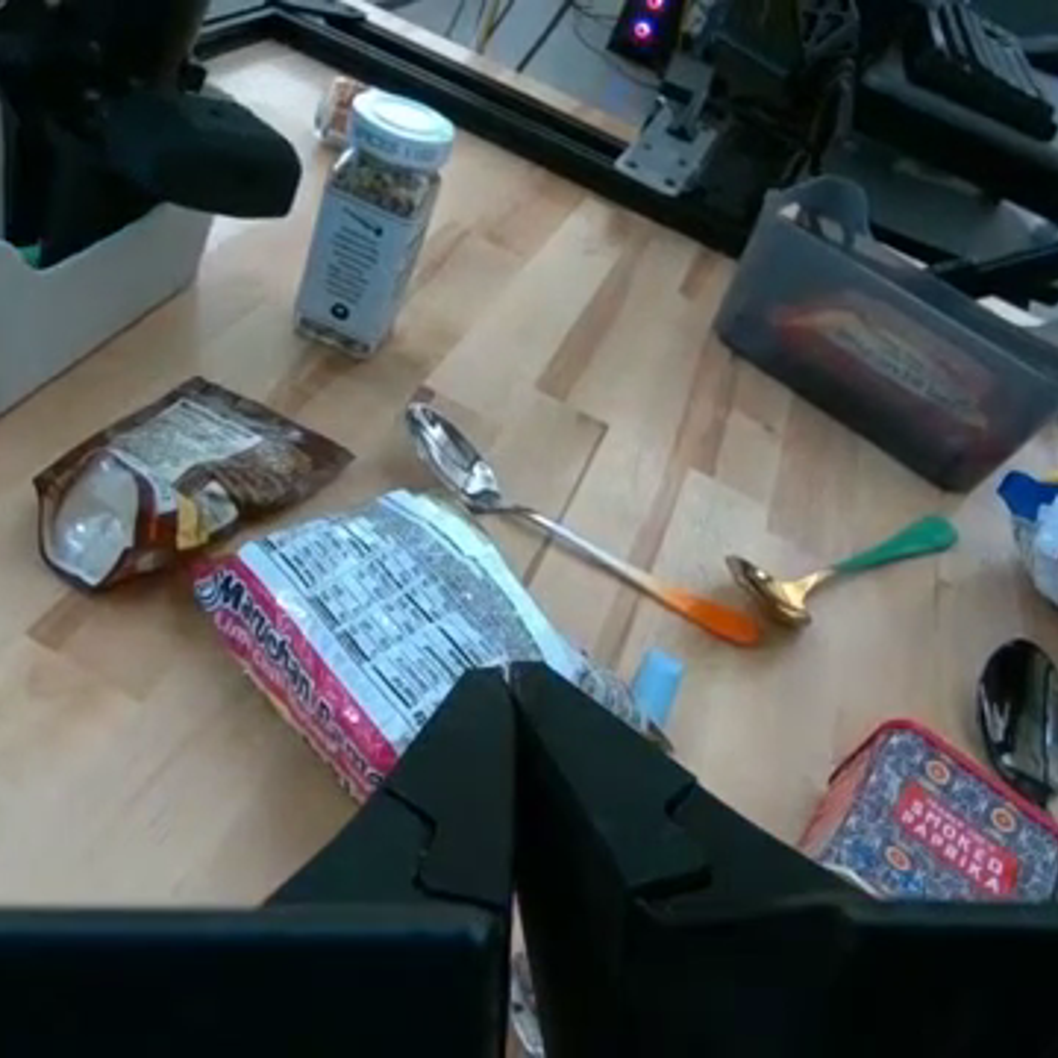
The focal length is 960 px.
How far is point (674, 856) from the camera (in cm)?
6.4
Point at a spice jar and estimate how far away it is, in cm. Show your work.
Position in the image: (383, 186)
Opposite edges: (333, 345), (411, 101)
Size in the image = sqrt((411 - 333)**2 + (345 - 101)**2) = 256 px
True size ~ 11.1 cm
Depth = focal length * true size / size in the image = 960 * 11.1 / 256 = 41.6 cm
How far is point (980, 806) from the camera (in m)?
0.296
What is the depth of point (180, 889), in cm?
25.2
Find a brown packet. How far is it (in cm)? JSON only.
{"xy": [207, 459], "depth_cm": 35.2}
